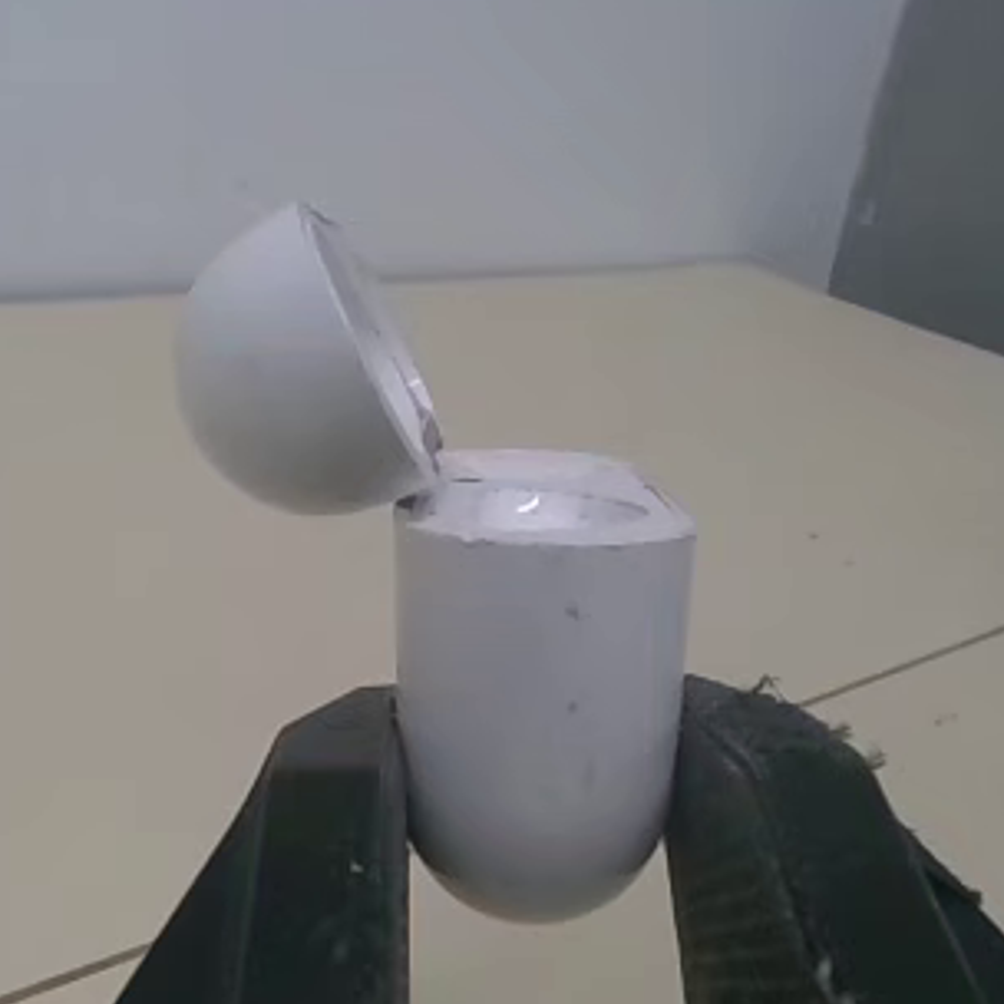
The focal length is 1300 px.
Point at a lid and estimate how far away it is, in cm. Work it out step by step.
Position in the image: (305, 397)
Endpoints: (229, 247), (359, 507)
Span in pixels = √((359 − 229)² + (507 − 247)²) = 291 px
Actual span ≈ 1.9 cm
Depth = focal length × actual span ÷ span in pixels = 1300 × 1.9 ÷ 291 = 8.5 cm
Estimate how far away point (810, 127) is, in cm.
83.9
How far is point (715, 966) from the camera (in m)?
0.076
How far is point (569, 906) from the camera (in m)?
0.086
